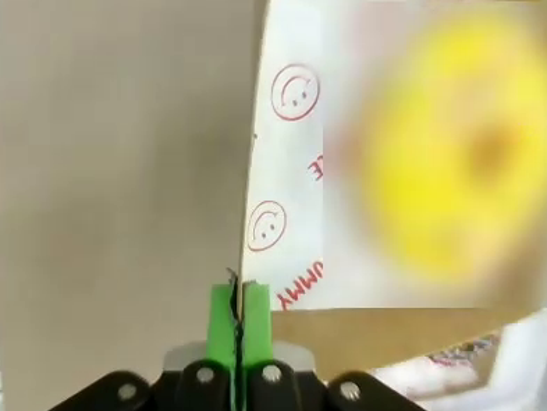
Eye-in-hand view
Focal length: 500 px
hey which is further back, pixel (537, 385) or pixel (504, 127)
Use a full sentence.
Between pixel (537, 385) and pixel (504, 127), the object deeper in the scene is pixel (537, 385).

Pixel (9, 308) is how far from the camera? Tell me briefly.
Pixel (9, 308) is at a depth of 35.5cm.

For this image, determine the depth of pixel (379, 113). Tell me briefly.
The depth of pixel (379, 113) is 15.9cm.

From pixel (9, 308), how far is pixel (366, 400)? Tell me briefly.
The Euclidean distance from pixel (9, 308) to pixel (366, 400) measures 34.6cm.

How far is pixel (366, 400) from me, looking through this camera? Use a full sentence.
From where the picture was taken, pixel (366, 400) is about 9.8cm away.

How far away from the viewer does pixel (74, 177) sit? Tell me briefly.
The depth at pixel (74, 177) is 35.4cm.

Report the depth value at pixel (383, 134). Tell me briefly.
Measured from the camera, pixel (383, 134) is 16.1cm away.

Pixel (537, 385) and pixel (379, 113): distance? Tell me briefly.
The 3D distance between pixel (537, 385) and pixel (379, 113) comes to 51.1cm.

